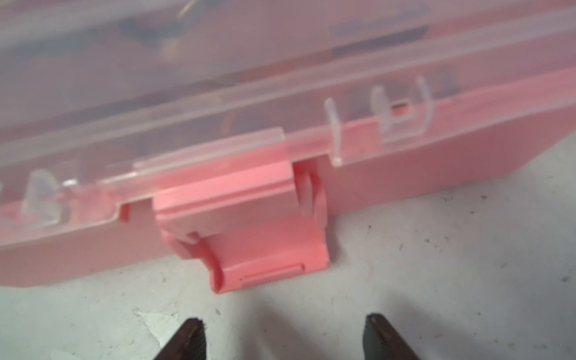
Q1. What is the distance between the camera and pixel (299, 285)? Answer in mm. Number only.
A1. 122

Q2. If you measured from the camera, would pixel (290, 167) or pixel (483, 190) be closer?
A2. pixel (290, 167)

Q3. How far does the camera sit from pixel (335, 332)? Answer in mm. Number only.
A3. 115

